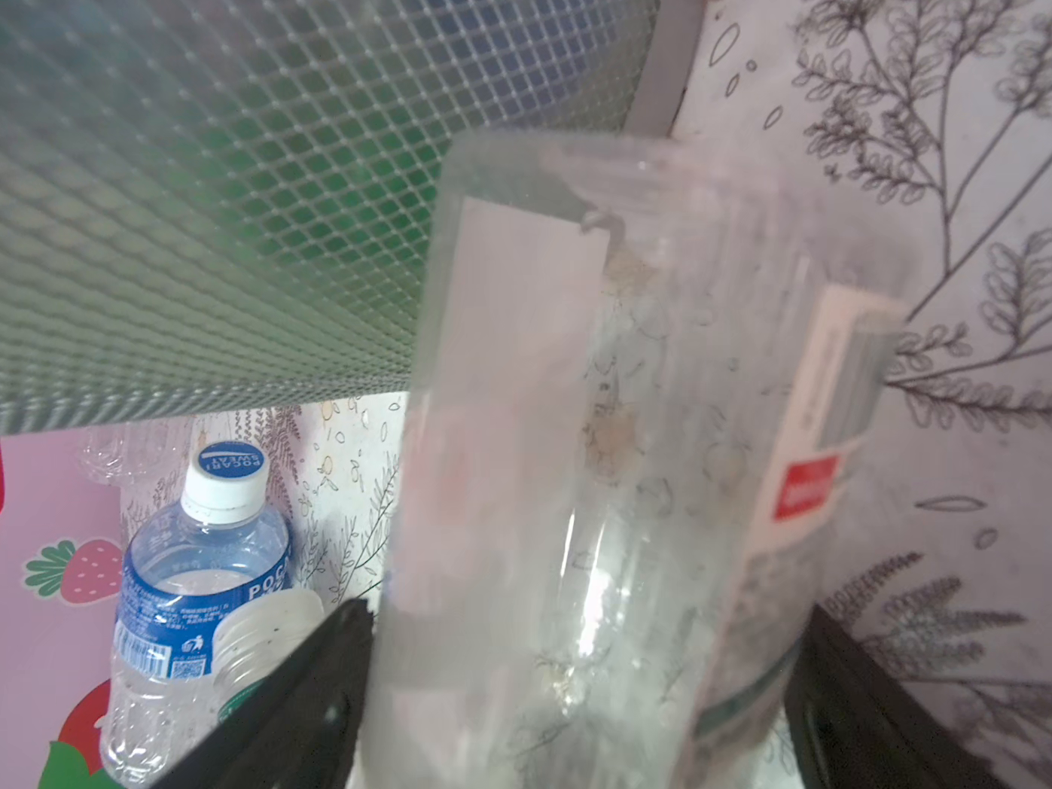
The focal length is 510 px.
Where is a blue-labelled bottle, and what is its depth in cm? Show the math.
Pixel: (206, 555)
Endpoints: (102, 758), (267, 459)
Span in pixels = √((267 − 102)² + (758 − 459)²) = 342 px
Physical span ≈ 15.8 cm
Depth = focal length × physical span ÷ span in pixels = 510 × 15.8 ÷ 342 = 23.6 cm
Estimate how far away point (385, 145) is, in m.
0.084
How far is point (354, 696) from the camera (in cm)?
8.7
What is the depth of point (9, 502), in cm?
56.3
